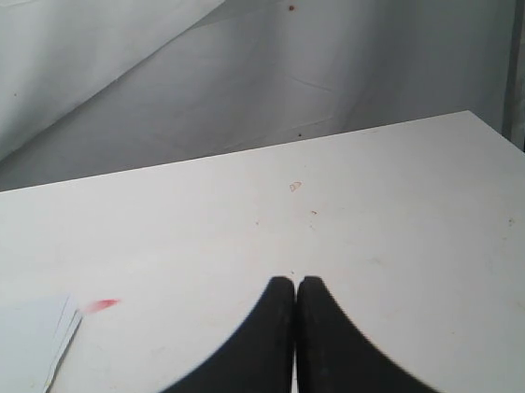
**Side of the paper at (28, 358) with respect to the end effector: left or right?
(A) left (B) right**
(A)

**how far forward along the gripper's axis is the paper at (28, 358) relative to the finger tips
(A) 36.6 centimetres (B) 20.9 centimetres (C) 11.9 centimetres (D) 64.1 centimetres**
(B)

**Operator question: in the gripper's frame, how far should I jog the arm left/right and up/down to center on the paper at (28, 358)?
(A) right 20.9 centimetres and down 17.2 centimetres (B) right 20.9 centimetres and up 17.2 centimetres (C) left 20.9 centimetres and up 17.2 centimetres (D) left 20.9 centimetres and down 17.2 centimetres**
(D)

